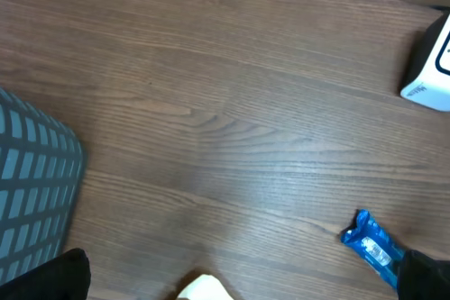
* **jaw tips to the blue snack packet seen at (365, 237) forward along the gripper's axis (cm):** 26
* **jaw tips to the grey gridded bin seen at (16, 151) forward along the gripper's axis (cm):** 15
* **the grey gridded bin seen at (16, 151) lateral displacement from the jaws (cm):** 19 to the left
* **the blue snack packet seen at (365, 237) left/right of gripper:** right
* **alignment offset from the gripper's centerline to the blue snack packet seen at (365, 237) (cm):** 18 to the right, 21 down
